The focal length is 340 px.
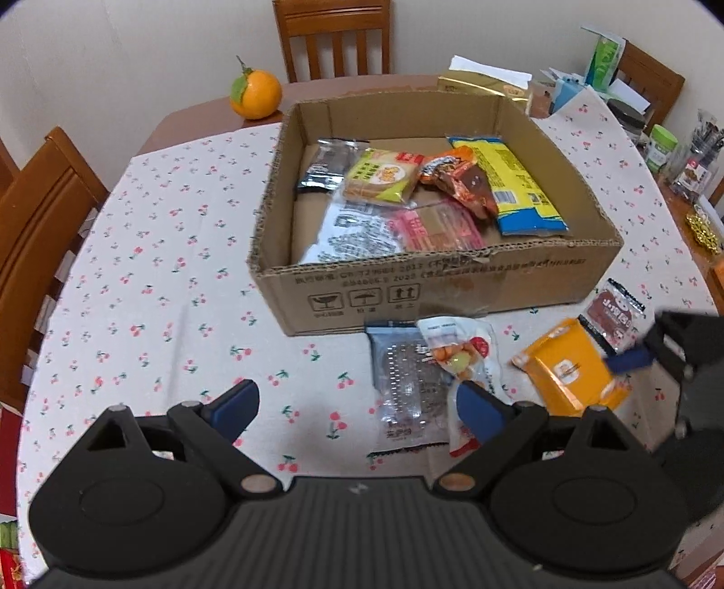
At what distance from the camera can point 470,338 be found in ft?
0.743

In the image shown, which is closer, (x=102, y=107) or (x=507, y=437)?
(x=507, y=437)

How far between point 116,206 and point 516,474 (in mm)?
508

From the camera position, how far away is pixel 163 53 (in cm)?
83.3

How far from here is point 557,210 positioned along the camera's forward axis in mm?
264

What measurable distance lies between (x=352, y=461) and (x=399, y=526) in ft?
0.532

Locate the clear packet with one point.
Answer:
(403, 385)

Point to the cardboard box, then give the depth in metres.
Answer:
(435, 290), 0.208 metres

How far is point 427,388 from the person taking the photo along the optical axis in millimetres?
199

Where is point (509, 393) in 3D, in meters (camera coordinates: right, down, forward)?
(0.106, 0.062, 0.213)

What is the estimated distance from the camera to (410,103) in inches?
12.91

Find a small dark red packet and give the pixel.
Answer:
(613,315)

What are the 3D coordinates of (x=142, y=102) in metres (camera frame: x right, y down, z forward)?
(-0.884, -0.828, 0.986)

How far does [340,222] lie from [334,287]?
0.308 feet

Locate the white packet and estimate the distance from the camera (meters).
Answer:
(466, 358), 0.209 meters

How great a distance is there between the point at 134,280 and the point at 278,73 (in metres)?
1.094

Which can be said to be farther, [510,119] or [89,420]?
[510,119]

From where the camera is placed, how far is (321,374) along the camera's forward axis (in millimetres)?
231

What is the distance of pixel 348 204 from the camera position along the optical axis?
0.918 feet

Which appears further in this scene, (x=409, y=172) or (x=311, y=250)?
(x=409, y=172)

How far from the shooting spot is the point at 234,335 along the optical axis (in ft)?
0.822
